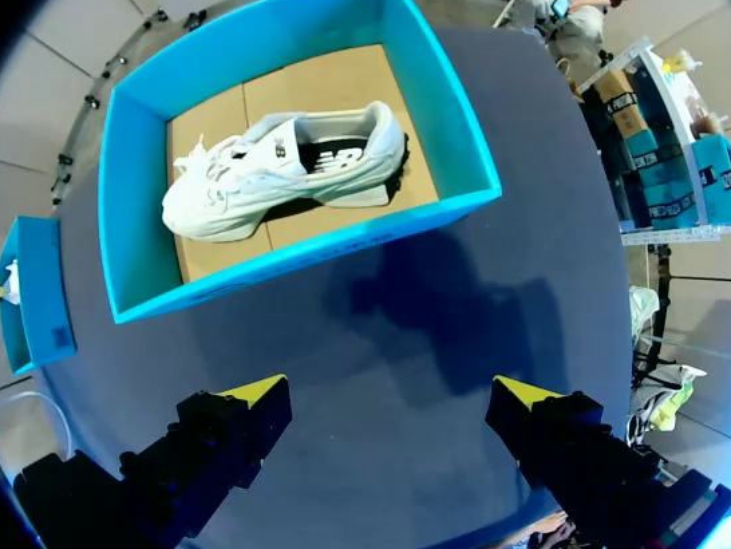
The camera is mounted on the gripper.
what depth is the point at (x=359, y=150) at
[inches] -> About 10.9 inches from the camera.
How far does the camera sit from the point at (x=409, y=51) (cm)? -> Maybe 23.6 centimeters.
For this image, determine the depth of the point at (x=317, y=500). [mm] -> About 343 millimeters from the camera.
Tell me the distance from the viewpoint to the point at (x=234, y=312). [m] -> 0.334 meters, roughly.
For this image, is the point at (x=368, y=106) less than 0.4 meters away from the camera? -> yes
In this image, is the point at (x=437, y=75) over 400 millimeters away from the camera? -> no
